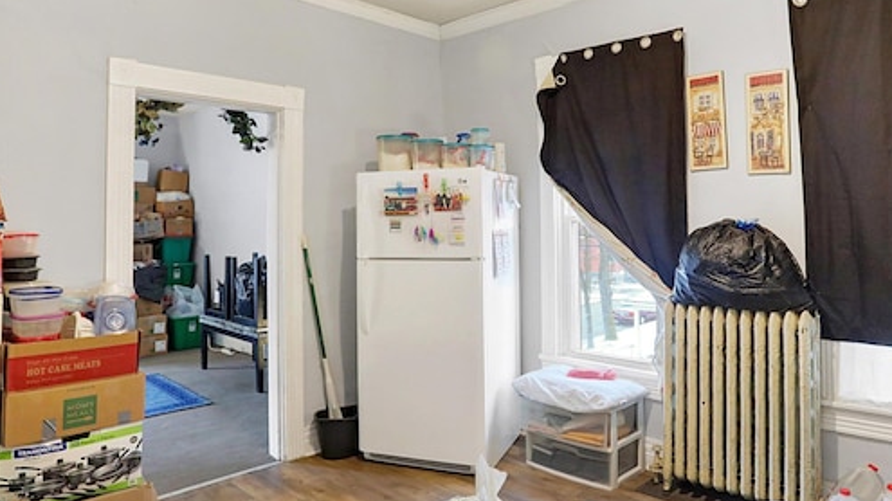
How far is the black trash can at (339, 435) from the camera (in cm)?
354.1
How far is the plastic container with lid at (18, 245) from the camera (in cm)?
248.6
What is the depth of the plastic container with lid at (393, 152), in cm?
356.1
